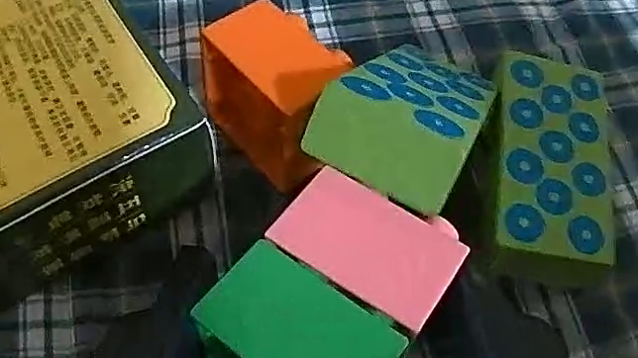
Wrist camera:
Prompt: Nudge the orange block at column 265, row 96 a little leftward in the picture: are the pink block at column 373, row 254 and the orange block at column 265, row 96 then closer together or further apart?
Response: further apart

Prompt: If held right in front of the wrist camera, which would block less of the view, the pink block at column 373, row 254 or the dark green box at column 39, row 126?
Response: the pink block

